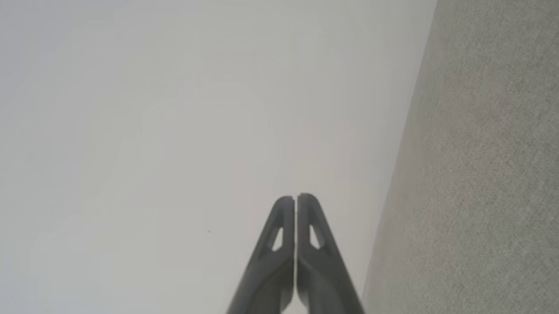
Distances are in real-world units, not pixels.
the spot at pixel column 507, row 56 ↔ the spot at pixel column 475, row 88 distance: 4.2 centimetres
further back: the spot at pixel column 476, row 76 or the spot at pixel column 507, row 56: the spot at pixel column 476, row 76
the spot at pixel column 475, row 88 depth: 25.7 centimetres
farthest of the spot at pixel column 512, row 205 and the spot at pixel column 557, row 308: the spot at pixel column 512, row 205
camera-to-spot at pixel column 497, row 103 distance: 22.5 centimetres
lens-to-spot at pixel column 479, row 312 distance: 24.2 centimetres
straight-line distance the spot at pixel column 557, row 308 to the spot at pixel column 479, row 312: 7.8 centimetres
